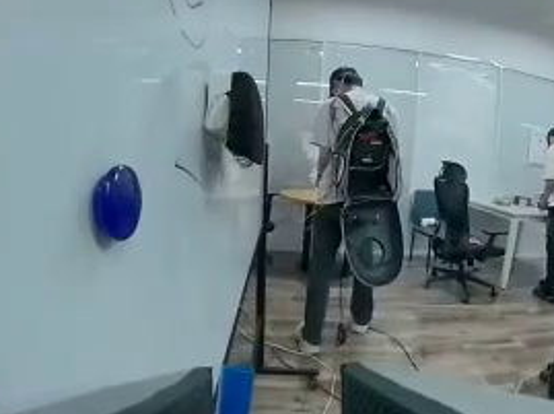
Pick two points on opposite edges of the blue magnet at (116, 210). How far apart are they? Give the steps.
True size: about 2.8 cm
Opposite edges: (116, 165), (116, 242)
Size in the image = 242 - 165 = 77 px
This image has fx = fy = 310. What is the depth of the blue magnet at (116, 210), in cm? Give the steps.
Distance = focal length * true size / size in the image = 310 * 2.8 / 77 = 11.3 cm
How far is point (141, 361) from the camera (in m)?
0.14
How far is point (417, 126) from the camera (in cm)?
305.7
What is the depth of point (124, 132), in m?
0.12
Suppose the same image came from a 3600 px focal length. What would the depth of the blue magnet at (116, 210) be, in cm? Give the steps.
Distance = focal length * true size / size in the image = 3600 * 2.8 / 77 = 130.9 cm
